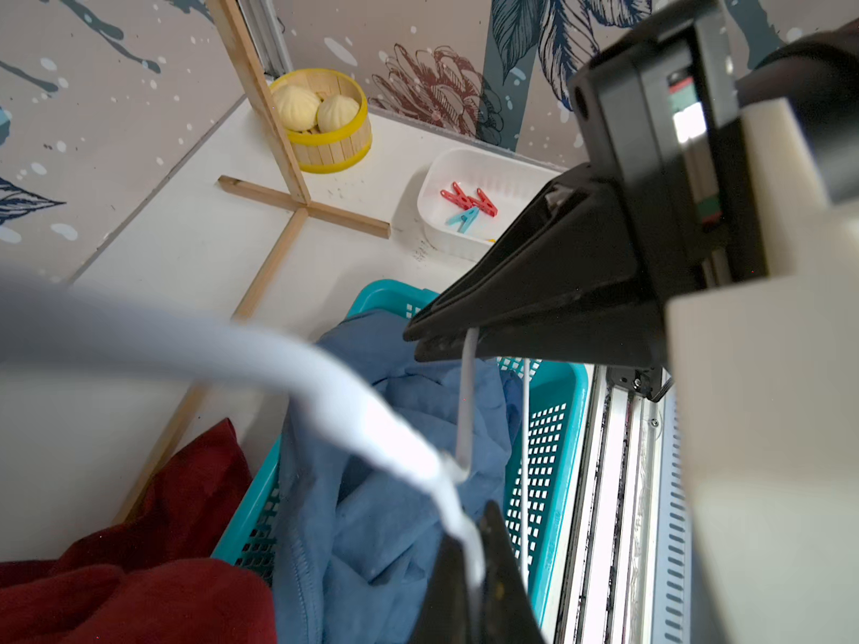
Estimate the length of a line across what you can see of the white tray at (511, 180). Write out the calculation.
Actual span ≈ 18.2 cm
Edges: (428, 241), (505, 157)
Apparent span = √((505 − 428)² + (241 − 157)²) = 114 px
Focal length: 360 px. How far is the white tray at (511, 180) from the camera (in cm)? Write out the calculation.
Depth = focal length × actual span ÷ apparent span = 360 × 18.2 ÷ 114 = 57.5 cm
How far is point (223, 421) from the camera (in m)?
0.418
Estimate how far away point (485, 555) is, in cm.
7.4
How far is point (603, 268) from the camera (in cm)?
9.2
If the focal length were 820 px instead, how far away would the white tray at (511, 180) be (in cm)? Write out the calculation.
Depth = focal length × actual span ÷ apparent span = 820 × 18.2 ÷ 114 = 130.9 cm
